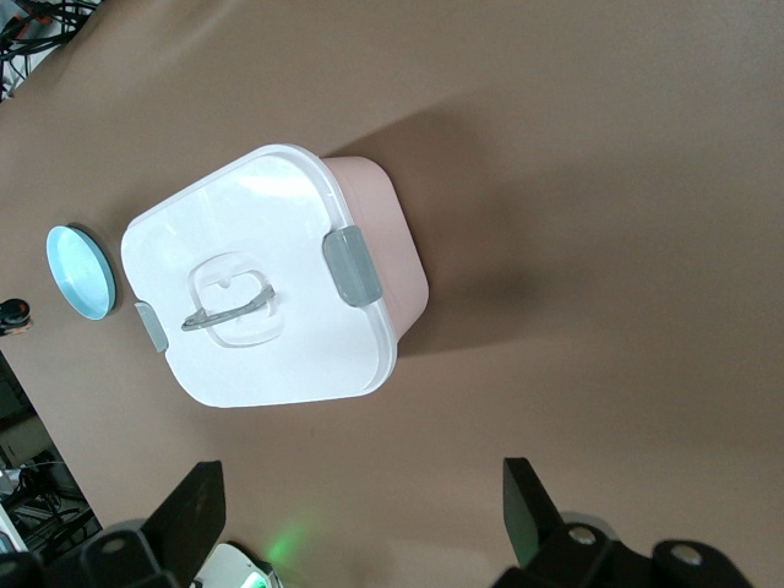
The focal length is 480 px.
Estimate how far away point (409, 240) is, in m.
0.509
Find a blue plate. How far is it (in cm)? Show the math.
Pixel: (80, 268)
Opposite edges: (59, 226), (103, 315)
Size in pixels = √((103 - 59)² + (315 - 226)²) = 99 px
True size ≈ 17.8 cm
Depth = focal length × true size / size in pixels = 480 × 17.8 / 99 = 86.3 cm
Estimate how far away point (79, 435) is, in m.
1.215
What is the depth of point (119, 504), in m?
1.239
